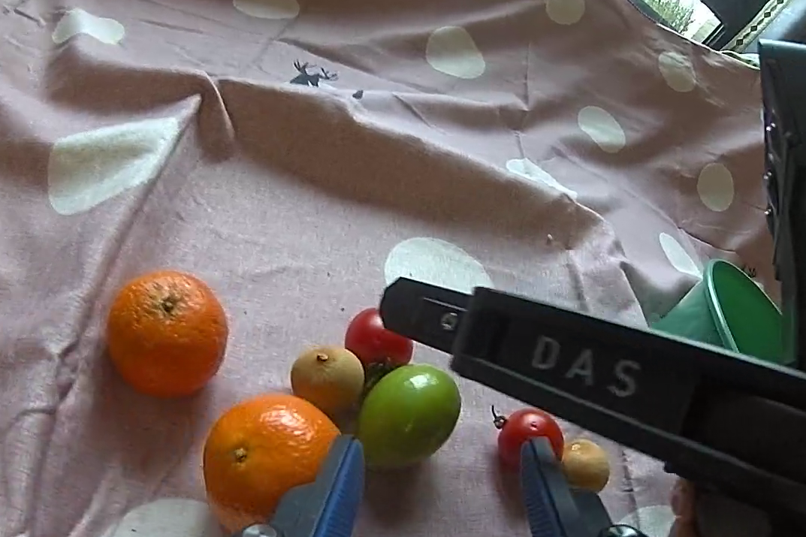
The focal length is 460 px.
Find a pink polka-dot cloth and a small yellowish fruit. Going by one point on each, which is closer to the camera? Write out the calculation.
Pink polka-dot cloth: pixel (236, 61), depth: about 26.8 cm
Small yellowish fruit: pixel (328, 375), depth: about 15.8 cm
Compare the depths: 15.8 < 26.8
Closer: small yellowish fruit
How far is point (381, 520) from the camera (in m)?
0.158
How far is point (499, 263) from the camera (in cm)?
28.0
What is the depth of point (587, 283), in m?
0.281
